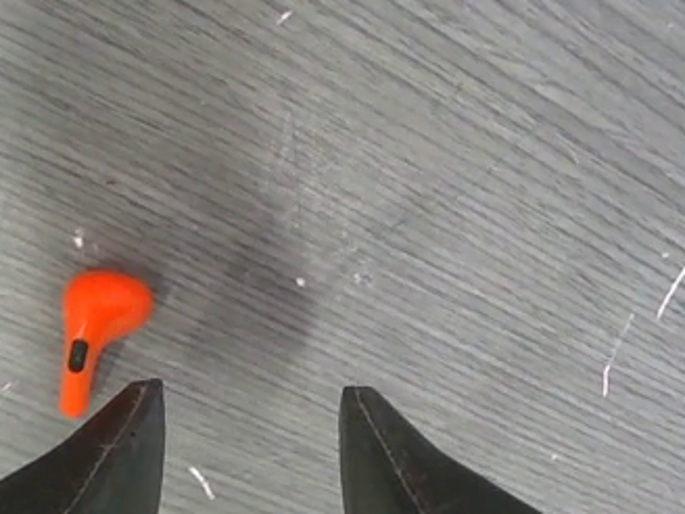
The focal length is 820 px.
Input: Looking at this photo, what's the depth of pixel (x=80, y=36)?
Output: 5.5in.
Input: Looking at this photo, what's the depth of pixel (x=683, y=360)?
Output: 7.8in.
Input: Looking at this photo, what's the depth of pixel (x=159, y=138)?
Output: 5.9in.
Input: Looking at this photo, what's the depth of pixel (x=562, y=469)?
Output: 7.9in.
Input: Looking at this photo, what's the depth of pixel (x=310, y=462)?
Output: 7.1in.
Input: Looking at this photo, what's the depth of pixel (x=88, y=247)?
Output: 6.0in.
